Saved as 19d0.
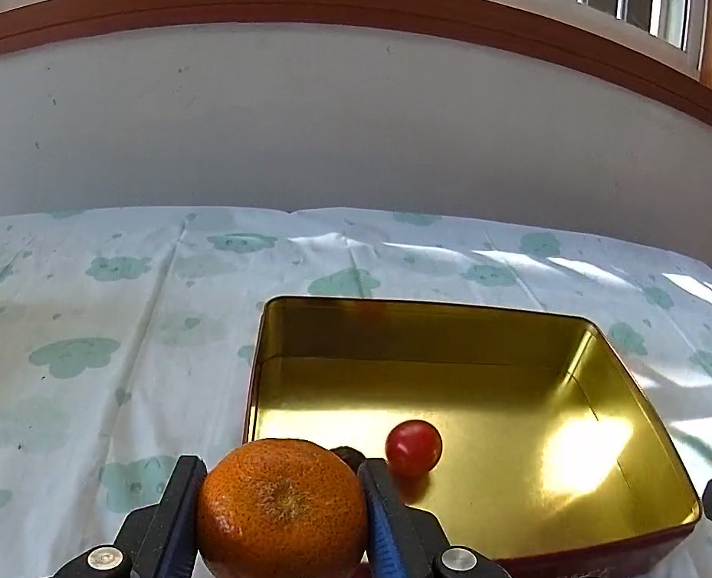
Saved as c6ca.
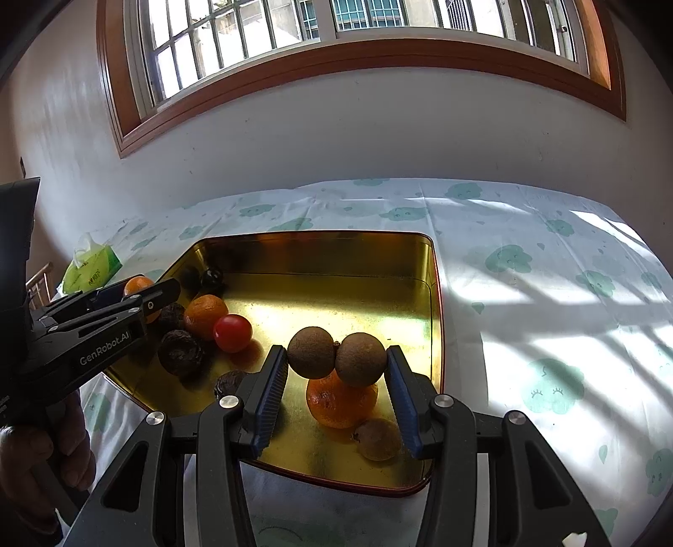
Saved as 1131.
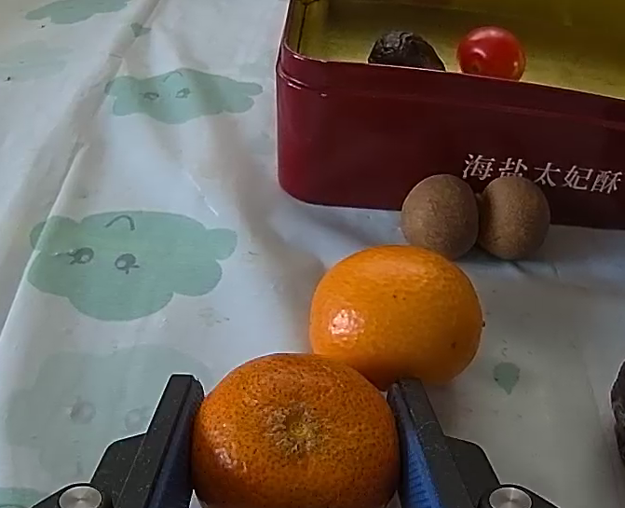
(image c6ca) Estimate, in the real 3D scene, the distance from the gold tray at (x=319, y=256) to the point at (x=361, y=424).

14.8 centimeters

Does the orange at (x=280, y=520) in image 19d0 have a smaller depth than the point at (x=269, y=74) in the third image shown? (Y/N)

Y

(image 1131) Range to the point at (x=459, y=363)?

12.6 centimeters

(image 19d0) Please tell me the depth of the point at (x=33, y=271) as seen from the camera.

37.3 centimeters

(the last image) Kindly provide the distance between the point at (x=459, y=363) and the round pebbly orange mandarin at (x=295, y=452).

5.0 centimeters

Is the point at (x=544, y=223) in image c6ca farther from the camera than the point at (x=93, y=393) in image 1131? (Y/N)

Y

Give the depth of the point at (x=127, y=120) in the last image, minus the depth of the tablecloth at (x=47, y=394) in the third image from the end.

-3.3 centimeters

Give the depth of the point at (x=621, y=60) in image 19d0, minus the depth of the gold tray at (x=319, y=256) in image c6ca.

35.3 centimeters

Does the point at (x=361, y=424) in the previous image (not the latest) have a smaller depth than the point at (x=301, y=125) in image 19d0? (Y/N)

Y

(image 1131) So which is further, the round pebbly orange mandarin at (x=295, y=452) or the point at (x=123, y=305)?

the point at (x=123, y=305)

